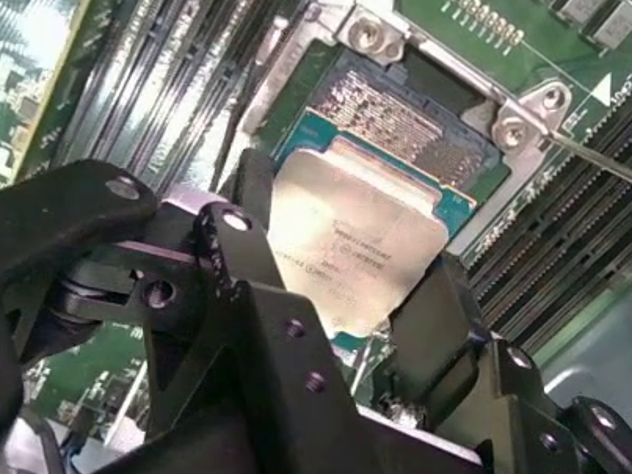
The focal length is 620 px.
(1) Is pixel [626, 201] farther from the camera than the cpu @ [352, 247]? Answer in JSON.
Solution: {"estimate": true}
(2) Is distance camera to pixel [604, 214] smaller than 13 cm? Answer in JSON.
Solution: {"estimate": false}
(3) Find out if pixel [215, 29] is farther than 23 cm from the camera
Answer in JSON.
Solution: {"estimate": false}
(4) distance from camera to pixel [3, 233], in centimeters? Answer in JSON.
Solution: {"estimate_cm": 8.0}
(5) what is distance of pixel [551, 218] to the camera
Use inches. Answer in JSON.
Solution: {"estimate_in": 7.2}
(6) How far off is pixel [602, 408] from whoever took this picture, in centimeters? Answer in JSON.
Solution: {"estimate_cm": 11.4}
